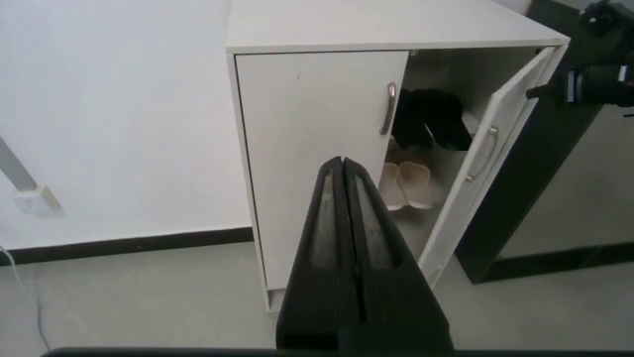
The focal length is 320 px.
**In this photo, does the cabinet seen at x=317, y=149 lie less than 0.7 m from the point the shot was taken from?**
Yes.

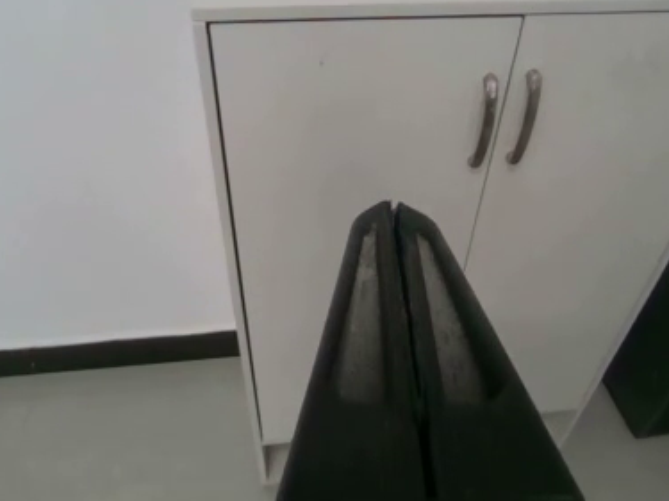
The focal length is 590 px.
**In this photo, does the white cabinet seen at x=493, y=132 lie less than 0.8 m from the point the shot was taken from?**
Yes.

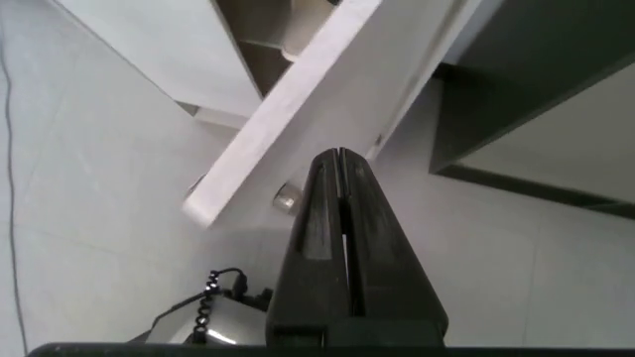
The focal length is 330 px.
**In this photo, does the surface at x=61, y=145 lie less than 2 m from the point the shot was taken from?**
Yes.

